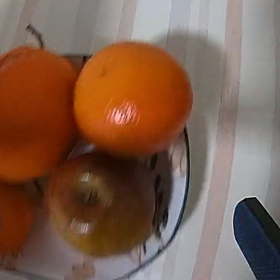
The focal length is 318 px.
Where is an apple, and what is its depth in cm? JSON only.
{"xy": [102, 201], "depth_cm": 15.5}
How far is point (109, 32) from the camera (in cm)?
24.6
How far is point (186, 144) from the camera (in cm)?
18.6
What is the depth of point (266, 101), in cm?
20.6
